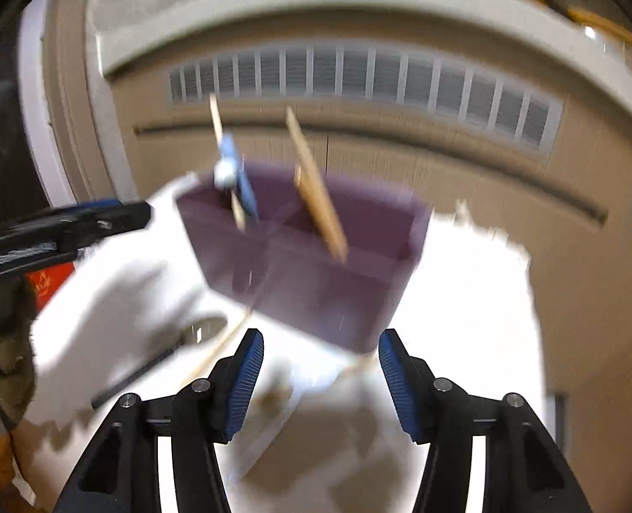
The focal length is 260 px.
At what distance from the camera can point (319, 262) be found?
15.2 cm

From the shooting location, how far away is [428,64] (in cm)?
21.6

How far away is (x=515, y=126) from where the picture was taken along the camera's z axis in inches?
8.48

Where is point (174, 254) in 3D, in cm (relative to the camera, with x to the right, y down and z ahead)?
(-16.9, -0.4, 28.2)

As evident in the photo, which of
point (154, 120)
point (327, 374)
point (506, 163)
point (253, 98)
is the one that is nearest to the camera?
point (327, 374)

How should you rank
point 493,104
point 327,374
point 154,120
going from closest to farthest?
1. point 327,374
2. point 493,104
3. point 154,120

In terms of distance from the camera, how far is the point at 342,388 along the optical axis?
0.176 metres

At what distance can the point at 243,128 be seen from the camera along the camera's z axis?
357 millimetres

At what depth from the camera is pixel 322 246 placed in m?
0.145

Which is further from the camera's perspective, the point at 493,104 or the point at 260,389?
the point at 493,104

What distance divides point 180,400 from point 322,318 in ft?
0.432

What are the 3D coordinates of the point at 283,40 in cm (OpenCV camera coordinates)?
(-4.3, -27.5, 24.7)

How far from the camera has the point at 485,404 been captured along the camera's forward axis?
6.2 centimetres

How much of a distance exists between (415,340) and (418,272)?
3.25 inches

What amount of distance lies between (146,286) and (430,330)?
291 mm

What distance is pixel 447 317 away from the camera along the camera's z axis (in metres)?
0.221

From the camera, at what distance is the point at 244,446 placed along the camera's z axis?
0.139 meters

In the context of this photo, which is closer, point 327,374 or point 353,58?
point 327,374

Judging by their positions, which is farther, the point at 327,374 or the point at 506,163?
the point at 506,163

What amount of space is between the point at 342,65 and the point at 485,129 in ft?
0.610

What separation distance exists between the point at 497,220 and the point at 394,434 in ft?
1.002

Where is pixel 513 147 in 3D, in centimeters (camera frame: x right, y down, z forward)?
(24.0, -13.6, 23.3)

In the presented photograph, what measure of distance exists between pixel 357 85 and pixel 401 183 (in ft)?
0.463
